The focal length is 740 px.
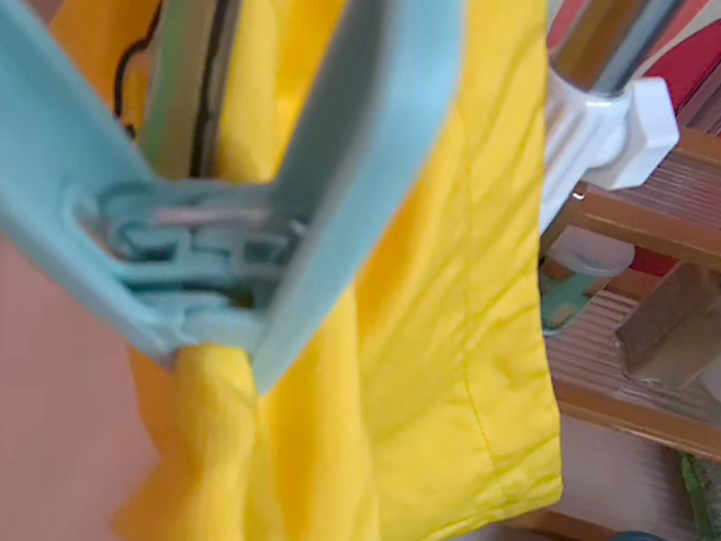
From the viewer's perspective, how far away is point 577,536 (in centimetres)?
63.8

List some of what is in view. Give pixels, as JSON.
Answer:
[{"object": "pale blue clothespin", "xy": [154, 198]}]

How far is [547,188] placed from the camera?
219 millimetres

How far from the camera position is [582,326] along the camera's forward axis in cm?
57.7

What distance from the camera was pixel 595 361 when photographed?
1.831 ft

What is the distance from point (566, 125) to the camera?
0.693 ft

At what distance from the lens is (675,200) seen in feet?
1.47

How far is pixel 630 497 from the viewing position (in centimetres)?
70.1

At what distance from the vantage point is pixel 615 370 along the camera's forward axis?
22.06 inches
